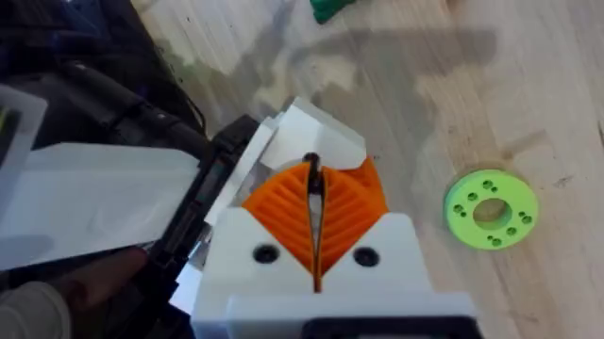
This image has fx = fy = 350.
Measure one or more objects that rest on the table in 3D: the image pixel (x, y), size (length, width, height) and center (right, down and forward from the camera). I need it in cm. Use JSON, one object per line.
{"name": "green plastic ring", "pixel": [520, 216], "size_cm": [9.3, 8.5, 1.8], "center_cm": [20.0, 4.2, 37.0]}

